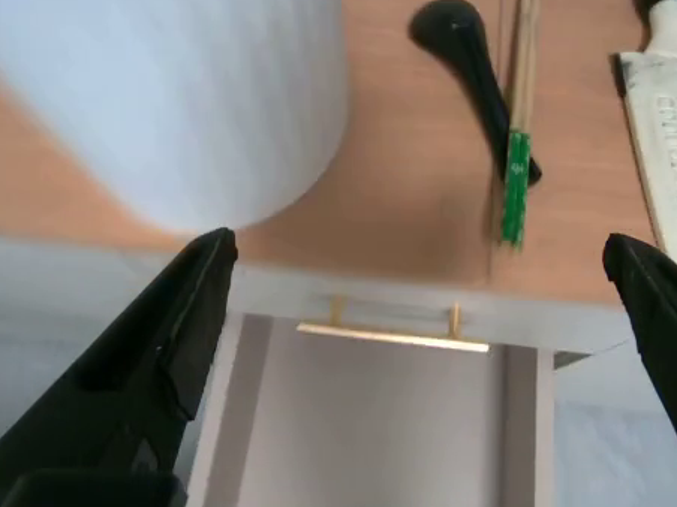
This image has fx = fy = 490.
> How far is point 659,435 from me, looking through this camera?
943 millimeters
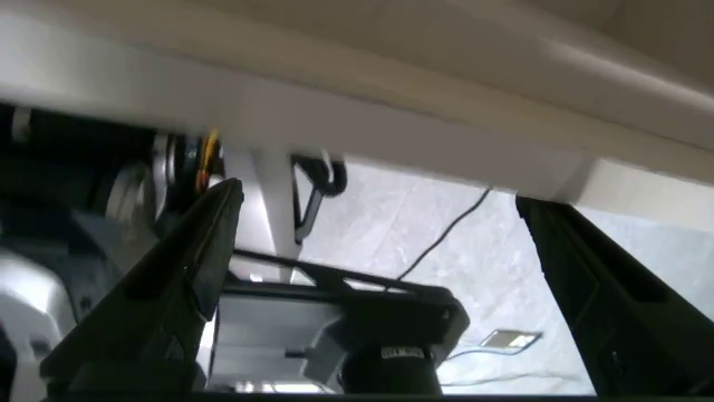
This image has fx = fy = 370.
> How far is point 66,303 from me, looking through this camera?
258 millimeters
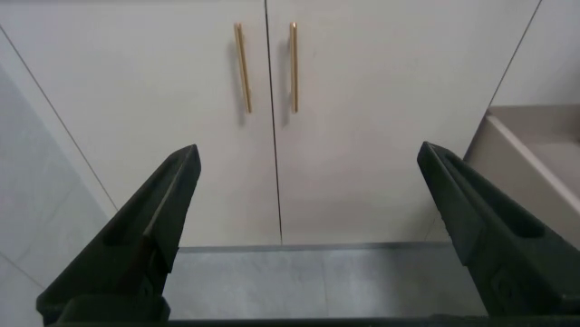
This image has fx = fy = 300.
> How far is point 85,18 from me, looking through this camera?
427 millimeters
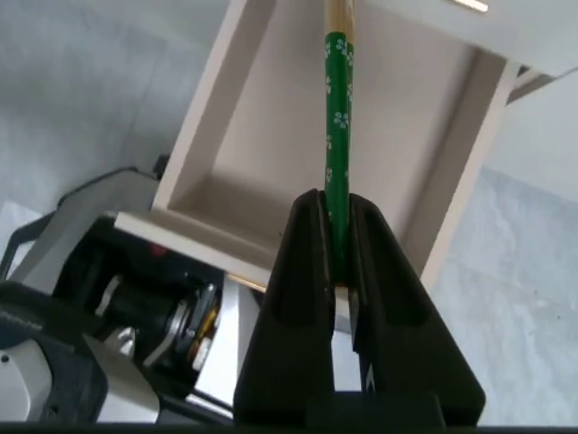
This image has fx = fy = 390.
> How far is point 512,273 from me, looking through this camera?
1004 millimeters
